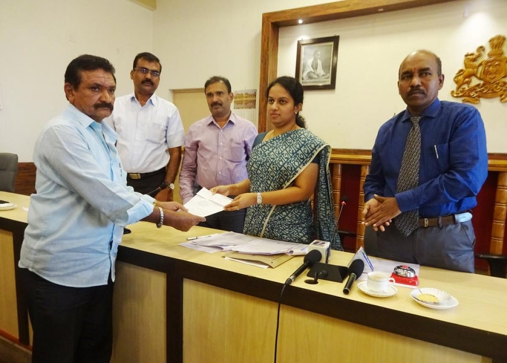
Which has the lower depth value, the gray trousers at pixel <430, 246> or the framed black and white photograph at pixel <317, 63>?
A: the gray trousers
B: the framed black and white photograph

A

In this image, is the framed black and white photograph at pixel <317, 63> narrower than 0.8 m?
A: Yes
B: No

A

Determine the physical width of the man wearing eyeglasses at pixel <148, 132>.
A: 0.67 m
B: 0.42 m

B

